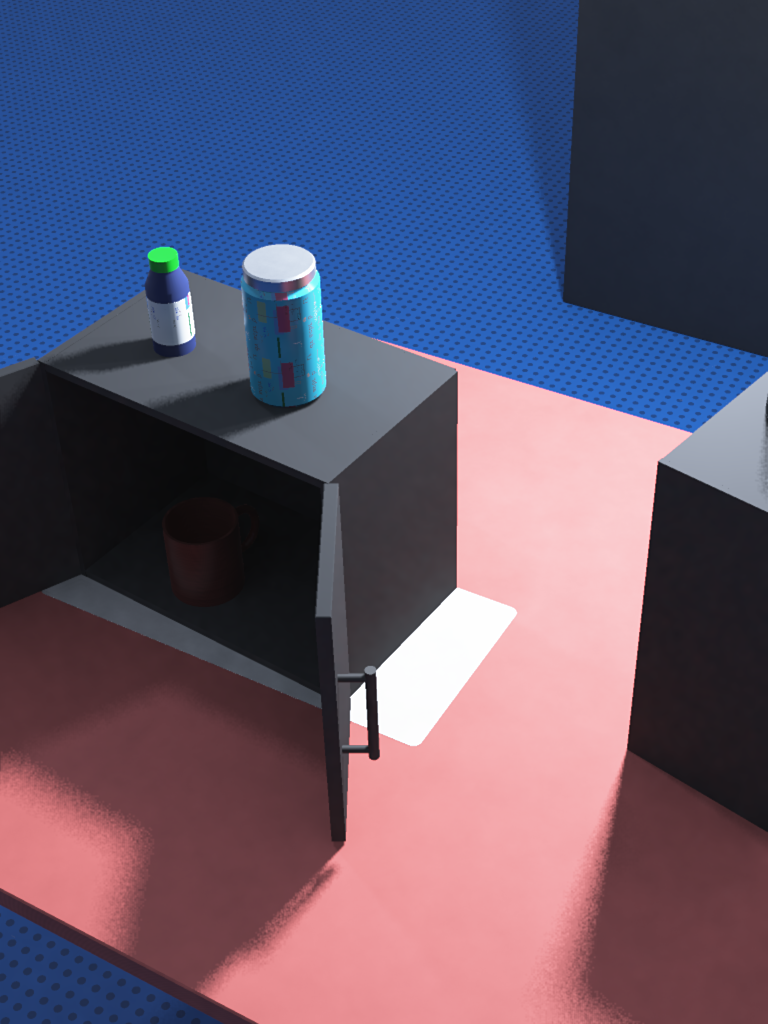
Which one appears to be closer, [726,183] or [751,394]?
[751,394]

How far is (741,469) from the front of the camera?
4.426 ft

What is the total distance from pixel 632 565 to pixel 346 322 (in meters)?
1.757

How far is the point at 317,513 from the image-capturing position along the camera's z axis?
187.4 cm

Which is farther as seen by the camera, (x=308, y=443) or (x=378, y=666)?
(x=378, y=666)

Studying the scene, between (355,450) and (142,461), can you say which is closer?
(355,450)

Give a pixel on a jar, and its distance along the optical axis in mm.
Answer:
(283,325), 1493 mm

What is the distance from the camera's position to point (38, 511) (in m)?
1.742

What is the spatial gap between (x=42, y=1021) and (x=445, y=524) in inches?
37.52

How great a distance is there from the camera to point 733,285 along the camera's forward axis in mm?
3250

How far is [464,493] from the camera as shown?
193.2 centimetres

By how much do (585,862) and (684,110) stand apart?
1999 mm

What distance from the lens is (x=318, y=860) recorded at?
149.7 cm

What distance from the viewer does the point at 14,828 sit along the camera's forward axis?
1.538m

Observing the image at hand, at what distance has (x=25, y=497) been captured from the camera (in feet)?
5.649

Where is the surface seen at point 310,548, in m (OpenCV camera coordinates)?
(-0.088, 0.043, 1.842)

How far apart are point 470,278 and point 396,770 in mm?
2179

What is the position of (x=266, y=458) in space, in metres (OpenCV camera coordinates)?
(-0.114, -0.052, 1.500)
